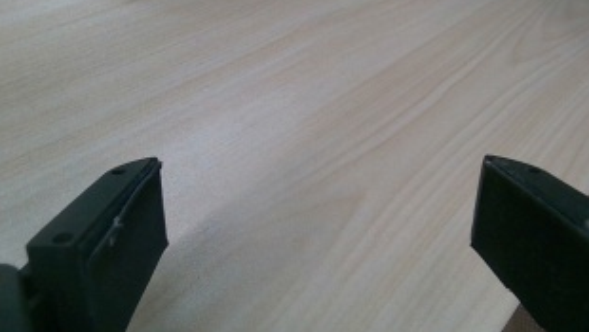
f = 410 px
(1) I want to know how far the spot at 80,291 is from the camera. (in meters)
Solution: The depth is 0.063 m.
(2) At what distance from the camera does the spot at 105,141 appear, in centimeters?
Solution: Roughly 13.8 cm.
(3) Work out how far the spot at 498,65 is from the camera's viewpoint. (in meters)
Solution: It's about 0.227 m away.
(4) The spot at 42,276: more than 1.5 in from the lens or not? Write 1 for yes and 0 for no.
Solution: 1
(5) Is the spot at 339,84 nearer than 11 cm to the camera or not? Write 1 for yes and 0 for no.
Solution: 0
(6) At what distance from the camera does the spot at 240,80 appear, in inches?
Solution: It's roughly 6.6 in from the lens.
